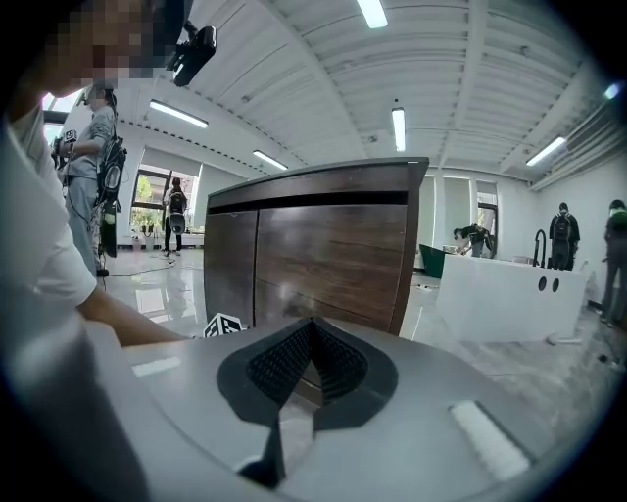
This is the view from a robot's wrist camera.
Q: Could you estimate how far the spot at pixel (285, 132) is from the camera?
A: About 2.87m
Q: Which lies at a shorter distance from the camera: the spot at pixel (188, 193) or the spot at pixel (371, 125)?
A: The spot at pixel (371, 125)
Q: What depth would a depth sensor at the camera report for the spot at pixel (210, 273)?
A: About 0.58m
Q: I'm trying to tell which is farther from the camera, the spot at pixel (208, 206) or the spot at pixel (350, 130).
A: The spot at pixel (350, 130)
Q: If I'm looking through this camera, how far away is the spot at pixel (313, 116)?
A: About 2.32m
